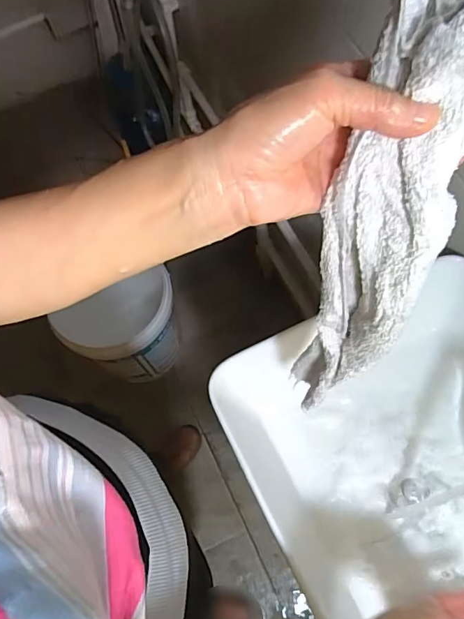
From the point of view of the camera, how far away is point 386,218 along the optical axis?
27.8cm

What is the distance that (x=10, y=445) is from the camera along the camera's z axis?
256 millimetres

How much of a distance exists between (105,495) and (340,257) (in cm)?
23.4

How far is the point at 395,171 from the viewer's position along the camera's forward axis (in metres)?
0.269

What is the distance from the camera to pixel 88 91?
6.098 feet

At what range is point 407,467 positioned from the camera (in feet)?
1.896

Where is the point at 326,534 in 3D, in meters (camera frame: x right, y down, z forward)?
(0.121, 0.285, 0.545)

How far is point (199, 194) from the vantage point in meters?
0.272

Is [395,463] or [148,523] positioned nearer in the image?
[148,523]

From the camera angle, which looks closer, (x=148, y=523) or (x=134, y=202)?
(x=134, y=202)

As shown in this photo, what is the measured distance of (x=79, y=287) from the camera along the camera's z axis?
1.028 ft

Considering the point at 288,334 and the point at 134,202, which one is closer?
the point at 134,202

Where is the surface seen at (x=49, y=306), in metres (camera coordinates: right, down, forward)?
(-0.126, 0.000, 0.327)

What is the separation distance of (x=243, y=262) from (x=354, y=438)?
3.141 feet

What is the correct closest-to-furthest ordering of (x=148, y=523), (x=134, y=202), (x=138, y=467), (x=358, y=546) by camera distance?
1. (x=134, y=202)
2. (x=148, y=523)
3. (x=138, y=467)
4. (x=358, y=546)

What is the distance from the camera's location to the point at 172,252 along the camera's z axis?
30.2 cm

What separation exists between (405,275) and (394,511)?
0.403 meters

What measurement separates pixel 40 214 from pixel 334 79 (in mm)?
186

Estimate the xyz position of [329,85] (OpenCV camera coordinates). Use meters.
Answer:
(0.049, -0.107, 0.244)

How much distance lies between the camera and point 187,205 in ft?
0.905

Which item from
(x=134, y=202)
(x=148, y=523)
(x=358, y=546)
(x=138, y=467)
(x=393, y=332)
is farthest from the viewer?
(x=358, y=546)

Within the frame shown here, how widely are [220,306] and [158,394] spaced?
1.218 ft

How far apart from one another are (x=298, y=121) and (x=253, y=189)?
40mm
